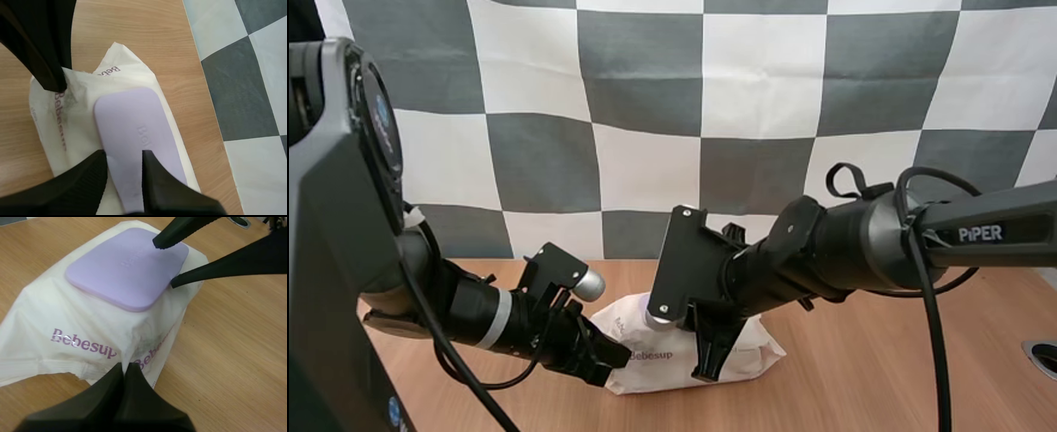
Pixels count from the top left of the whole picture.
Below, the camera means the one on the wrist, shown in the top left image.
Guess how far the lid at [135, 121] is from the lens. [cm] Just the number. 14.0
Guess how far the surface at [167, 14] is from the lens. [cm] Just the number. 31.5
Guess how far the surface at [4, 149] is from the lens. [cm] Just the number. 16.1
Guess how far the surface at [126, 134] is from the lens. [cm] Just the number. 13.5
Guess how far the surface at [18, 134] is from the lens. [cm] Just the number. 16.9
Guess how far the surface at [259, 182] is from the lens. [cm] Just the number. 26.9
